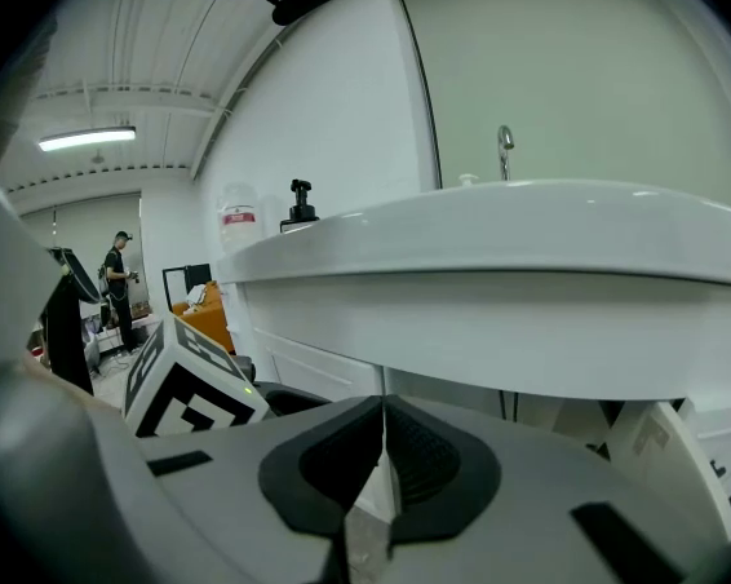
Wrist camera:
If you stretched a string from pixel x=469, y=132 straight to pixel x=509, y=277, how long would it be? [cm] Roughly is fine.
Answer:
Looks like 80 centimeters.
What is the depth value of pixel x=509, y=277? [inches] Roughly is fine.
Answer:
It's about 4 inches away.
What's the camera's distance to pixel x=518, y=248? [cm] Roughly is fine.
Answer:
Looks like 8 centimeters.
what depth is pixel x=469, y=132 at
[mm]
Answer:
558 millimeters, roughly.
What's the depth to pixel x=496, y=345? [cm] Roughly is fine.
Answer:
The depth is 12 centimeters.
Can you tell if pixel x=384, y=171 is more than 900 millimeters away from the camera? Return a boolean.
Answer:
False
